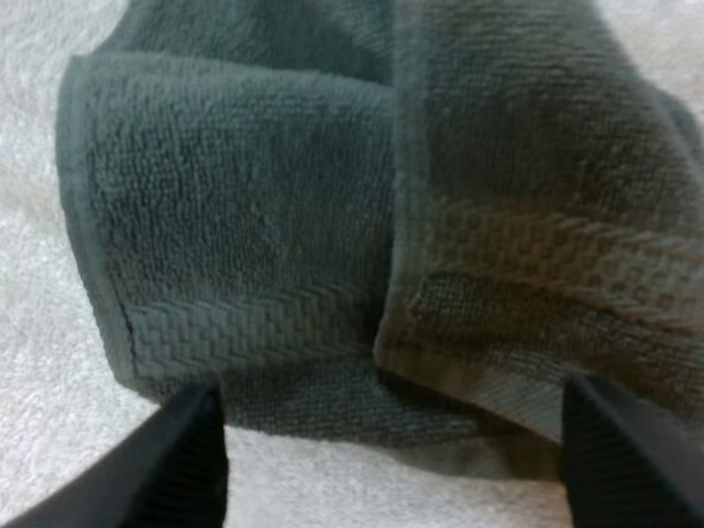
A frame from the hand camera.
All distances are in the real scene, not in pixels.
(1) dist the spot at (549,188) to the spot at (64,256)? Round it.
Solution: 18 cm
(2) Checking: how far is the spot at (64,256) from my camera right now? Round it.
Solution: 25 cm
(3) The spot at (64,69) from the spot at (221,220), distance? Round it.
Solution: 13 cm
(4) Of the spot at (62,440) and the spot at (221,220), which one is farther from the camera?
Solution: the spot at (62,440)
(5) Would you say the spot at (64,69) or the spot at (623,178) is farther from the camera?
Solution: the spot at (64,69)
(6) I'd like the distance from the camera to the spot at (549,188). Round it.
Solution: 15 cm
(7) Need depth of the spot at (278,487) from the camera. Round it.
Solution: 24 cm
